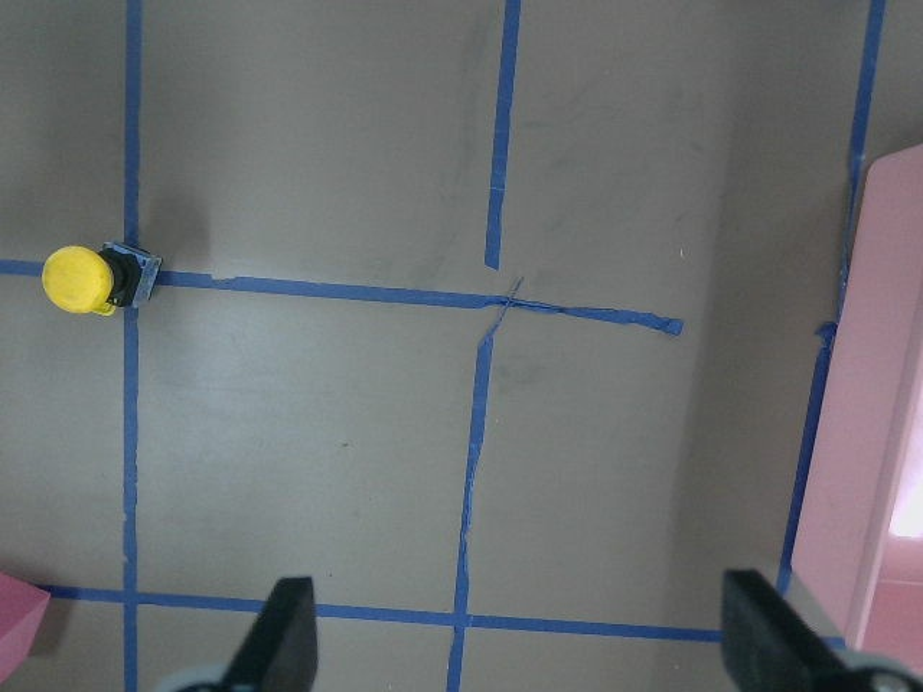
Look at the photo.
State the gripper-frame displacement from the fingertips to the yellow cap at (78, 280). Measure in centimeters. A rough figure will do. Leave out the unit. Count right and up and forward as positive.
Answer:
(-23, +7, +22)
